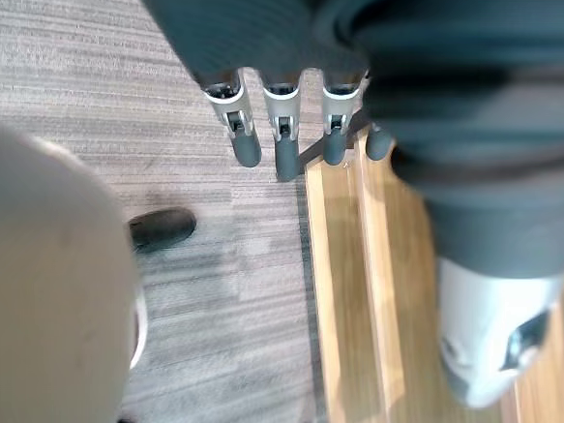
Q1. How long would a straight line from the spot at pixel [273, 417] to the spot at pixel [249, 235] be, in inches?
A1. 14.0 inches

Q2. How long would a straight line from the spot at pixel [100, 63] to the spot at pixel [295, 373] be, in inches?
A2. 26.3 inches

Q3. How long would a straight line from the spot at pixel [284, 78] to the spot at pixel [148, 215] be, in inches?
A3. 18.5 inches

Q4. Who's closer to the camera, the spot at pixel [284, 78] or the spot at pixel [295, 373]?
A4. the spot at pixel [284, 78]

Q5. Estimate the camera's range to the spot at pixel [249, 235]. Answer in inches.
A5. 22.8 inches

Q6. Checking: how far is the spot at pixel [273, 417] from my camera right now, in inches?
A6. 22.2 inches

